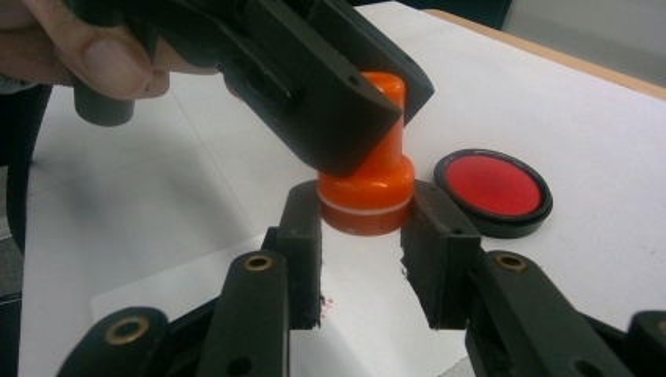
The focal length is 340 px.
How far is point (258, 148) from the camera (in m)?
0.25
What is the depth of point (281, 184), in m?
0.22
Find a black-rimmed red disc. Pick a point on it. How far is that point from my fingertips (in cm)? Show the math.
Where the fingertips would meet: pixel (359, 208), depth ~ 11.2 cm
Black-rimmed red disc: pixel (495, 187), depth ~ 20.4 cm
Ahead = object depth - fingertip depth = 20.4 - 11.2 = 9.2 cm
Right of the fingertips ~ 8.9 cm
Down from the fingertips ~ -0.7 cm
Straight-line distance = sqrt(ahead**2 + right**2 + down**2) = sqrt(9.2**2 + 8.9**2 + (-0.7)**2) = 12.8 cm
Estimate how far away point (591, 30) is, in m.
1.33
